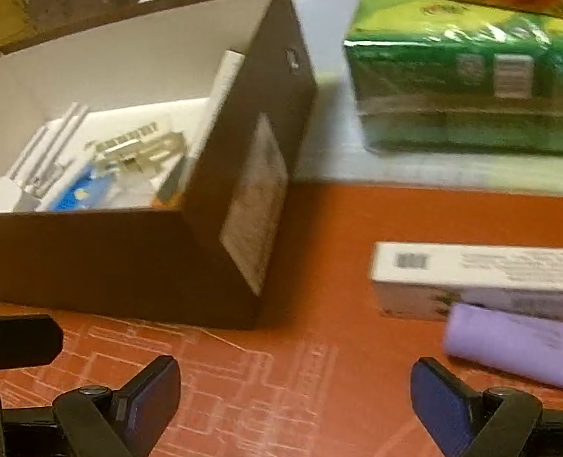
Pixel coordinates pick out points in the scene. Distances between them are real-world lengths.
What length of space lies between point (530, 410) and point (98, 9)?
149.9 centimetres

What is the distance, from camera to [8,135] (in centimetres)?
50.9

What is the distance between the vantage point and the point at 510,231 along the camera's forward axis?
0.310 metres

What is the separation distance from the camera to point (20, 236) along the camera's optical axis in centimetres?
28.3

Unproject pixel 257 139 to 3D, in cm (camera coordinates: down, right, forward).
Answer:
(-5.5, -1.5, 31.6)

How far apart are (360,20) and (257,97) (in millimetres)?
98

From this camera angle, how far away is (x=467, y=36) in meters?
0.296

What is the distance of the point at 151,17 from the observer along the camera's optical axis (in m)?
0.424

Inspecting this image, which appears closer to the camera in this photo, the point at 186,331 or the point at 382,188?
the point at 186,331

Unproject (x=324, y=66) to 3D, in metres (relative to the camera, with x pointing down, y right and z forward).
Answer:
(-0.157, 0.041, 0.477)

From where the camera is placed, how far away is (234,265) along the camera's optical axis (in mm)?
287

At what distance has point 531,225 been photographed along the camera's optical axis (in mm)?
308

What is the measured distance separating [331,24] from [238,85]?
0.289m

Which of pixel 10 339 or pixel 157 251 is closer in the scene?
pixel 10 339

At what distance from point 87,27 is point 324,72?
234 millimetres

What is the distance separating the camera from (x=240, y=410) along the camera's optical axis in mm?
284

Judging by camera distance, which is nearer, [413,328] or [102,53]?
[413,328]

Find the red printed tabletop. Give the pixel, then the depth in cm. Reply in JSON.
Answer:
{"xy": [339, 243], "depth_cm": 34.3}
